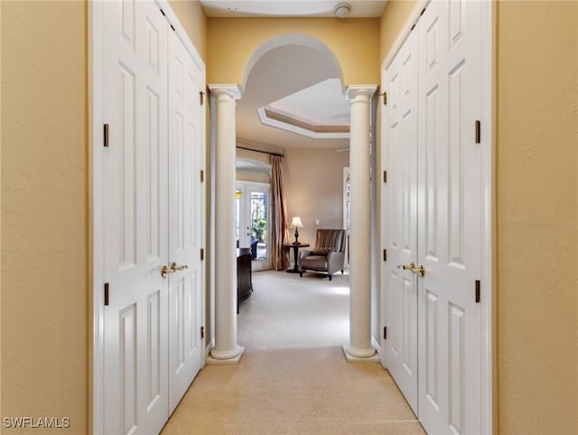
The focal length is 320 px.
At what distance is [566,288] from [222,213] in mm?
2273

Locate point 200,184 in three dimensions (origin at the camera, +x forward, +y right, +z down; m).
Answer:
(2.52, -0.71, -0.26)

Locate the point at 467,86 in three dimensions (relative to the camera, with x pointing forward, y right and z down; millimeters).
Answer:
(1349, 758, -559)

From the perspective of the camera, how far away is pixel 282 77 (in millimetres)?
4000

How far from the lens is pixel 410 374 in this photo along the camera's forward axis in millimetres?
2027

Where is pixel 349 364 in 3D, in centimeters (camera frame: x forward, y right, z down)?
(264, 50, 122)

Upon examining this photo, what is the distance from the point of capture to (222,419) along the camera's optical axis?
75.3 inches

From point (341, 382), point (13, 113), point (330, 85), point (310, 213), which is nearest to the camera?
point (13, 113)

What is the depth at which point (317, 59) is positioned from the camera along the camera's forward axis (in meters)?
3.52

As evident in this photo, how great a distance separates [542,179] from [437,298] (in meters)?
0.88

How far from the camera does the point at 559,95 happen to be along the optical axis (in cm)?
88

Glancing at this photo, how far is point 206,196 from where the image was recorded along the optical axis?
2.67m

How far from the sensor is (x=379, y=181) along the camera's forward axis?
8.87 feet

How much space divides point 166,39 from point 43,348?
1722mm

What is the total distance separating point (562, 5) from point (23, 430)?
191 cm

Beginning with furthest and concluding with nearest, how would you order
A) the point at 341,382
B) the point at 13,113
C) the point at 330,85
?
1. the point at 330,85
2. the point at 341,382
3. the point at 13,113

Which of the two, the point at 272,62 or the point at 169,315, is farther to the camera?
the point at 272,62

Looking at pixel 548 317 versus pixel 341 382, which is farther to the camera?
pixel 341 382

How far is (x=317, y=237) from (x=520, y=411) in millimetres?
6169

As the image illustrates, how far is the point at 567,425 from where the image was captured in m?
0.87

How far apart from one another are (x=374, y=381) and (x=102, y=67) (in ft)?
8.28

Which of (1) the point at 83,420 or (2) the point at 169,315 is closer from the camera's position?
(1) the point at 83,420

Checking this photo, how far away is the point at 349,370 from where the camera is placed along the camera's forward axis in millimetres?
2529
